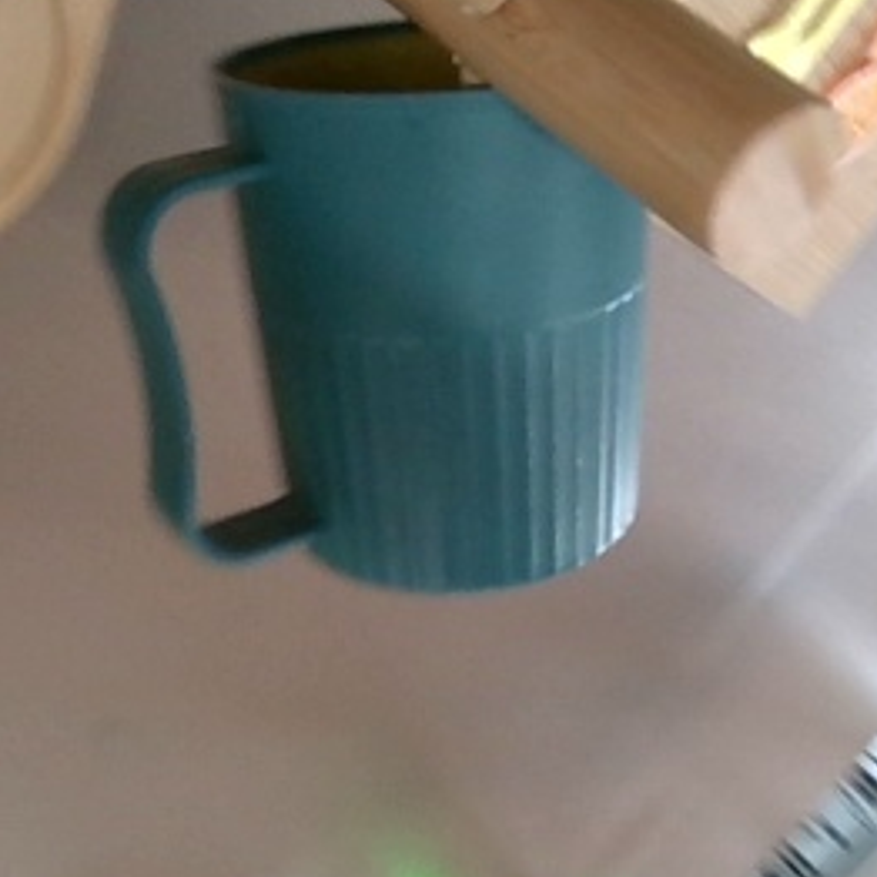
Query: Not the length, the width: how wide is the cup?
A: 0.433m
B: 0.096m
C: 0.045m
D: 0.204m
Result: B: 0.096m
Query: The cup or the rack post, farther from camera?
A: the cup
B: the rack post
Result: A: the cup
